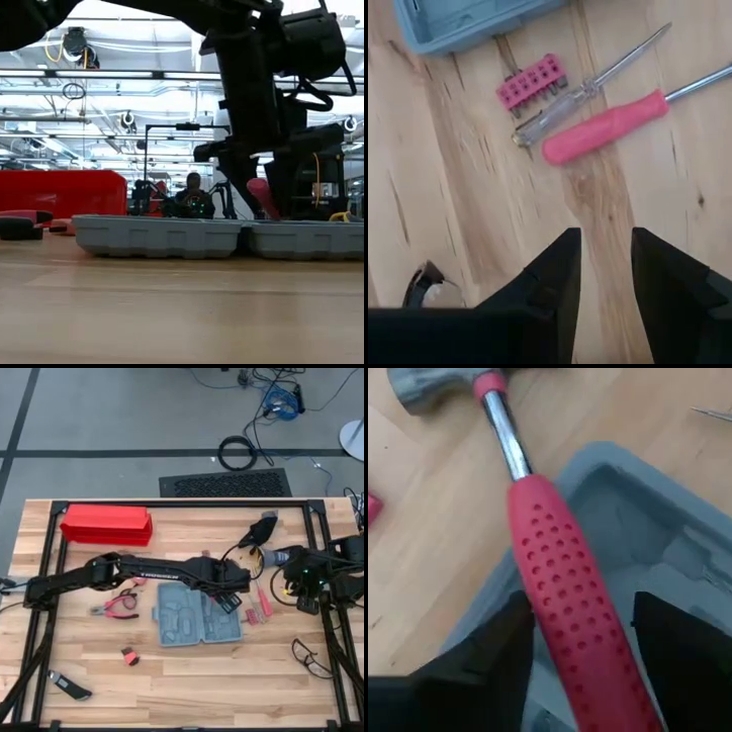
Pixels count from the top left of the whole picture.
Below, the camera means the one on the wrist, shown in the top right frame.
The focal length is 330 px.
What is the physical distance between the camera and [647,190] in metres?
0.227

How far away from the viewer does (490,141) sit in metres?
0.250

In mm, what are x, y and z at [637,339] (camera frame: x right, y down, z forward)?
(64, 114, 234)

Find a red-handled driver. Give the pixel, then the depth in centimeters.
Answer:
(634,114), 20.6 centimeters

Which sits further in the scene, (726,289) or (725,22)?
(725,22)

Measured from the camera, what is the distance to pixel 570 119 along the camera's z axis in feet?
0.769

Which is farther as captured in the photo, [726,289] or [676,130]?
[676,130]

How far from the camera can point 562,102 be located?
23.4 centimetres

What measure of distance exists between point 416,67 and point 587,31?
0.132 m

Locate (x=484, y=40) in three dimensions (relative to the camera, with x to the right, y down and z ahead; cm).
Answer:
(-4.8, -10.4, 24.7)

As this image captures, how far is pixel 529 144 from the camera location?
0.242 m

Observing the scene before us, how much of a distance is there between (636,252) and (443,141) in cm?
20.2

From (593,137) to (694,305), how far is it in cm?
15.8

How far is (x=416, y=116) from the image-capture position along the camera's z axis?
26.2 centimetres

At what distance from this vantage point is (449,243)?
0.859ft

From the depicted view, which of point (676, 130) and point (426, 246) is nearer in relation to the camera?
point (676, 130)

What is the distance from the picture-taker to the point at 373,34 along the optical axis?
0.875 feet

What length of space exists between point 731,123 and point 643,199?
0.256 ft
